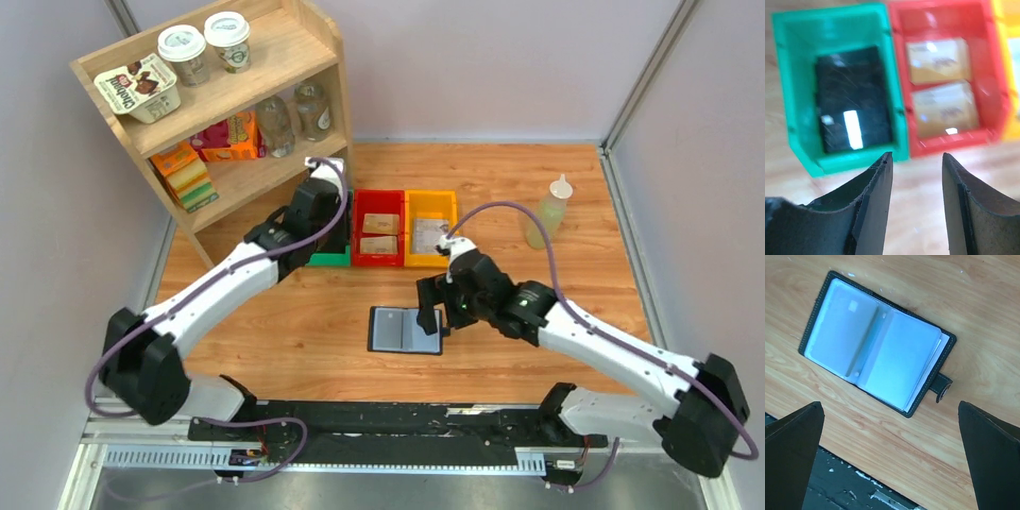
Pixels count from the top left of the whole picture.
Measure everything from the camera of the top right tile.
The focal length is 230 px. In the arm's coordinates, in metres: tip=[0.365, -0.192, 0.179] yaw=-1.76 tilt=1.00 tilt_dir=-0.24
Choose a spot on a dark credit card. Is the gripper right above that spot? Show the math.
Dark credit card: at (851, 106)
Spot straight below the gripper: (907, 155)
Error right in the image: about -0.073 m
Error up in the image: about 0.063 m
Image right, in the arm's axes = (cos(yaw), sin(yaw)) = (cos(-1.76), sin(-1.76)) = (-0.188, -0.982)
Image up, in the arm's axes = (-sin(yaw), cos(yaw)) = (0.982, -0.188)
Move = error right * image right + error up * image up = -0.073 * (-0.188, -0.982) + 0.063 * (0.982, -0.188) = (0.076, 0.060) m
New position = tip + move = (0.365, -0.192) + (0.076, 0.060) = (0.441, -0.132) m
Distance to move = sqrt(0.076^2 + 0.060^2) = 0.097 m
Lined up (within 0.02 m)? 0.097 >= 0.02, so no
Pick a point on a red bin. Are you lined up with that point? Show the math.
Red bin: at (949, 143)
Spot straight below the gripper: (907, 155)
Error right in the image: about 0.051 m
Error up in the image: about 0.015 m
Image right, in the arm's axes = (cos(yaw), sin(yaw)) = (cos(-1.76), sin(-1.76)) = (-0.188, -0.982)
Image up, in the arm's axes = (-sin(yaw), cos(yaw)) = (0.982, -0.188)
Move = error right * image right + error up * image up = 0.051 * (-0.188, -0.982) + 0.015 * (0.982, -0.188) = (0.005, -0.053) m
New position = tip + move = (0.365, -0.192) + (0.005, -0.053) = (0.370, -0.245) m
Distance to move = sqrt(0.005^2 + (-0.053)^2) = 0.053 m
Lined up (within 0.02 m)? 0.053 >= 0.02, so no
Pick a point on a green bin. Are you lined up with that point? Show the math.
Green bin: at (793, 95)
Spot straight below the gripper: (907, 155)
Error right in the image: about -0.119 m
Error up in the image: about 0.060 m
Image right, in the arm's axes = (cos(yaw), sin(yaw)) = (cos(-1.76), sin(-1.76)) = (-0.188, -0.982)
Image up, in the arm's axes = (-sin(yaw), cos(yaw)) = (0.982, -0.188)
Move = error right * image right + error up * image up = -0.119 * (-0.188, -0.982) + 0.060 * (0.982, -0.188) = (0.081, 0.106) m
New position = tip + move = (0.365, -0.192) + (0.081, 0.106) = (0.446, -0.086) m
Distance to move = sqrt(0.081^2 + 0.106^2) = 0.133 m
Lined up (within 0.02 m)? 0.133 >= 0.02, so no
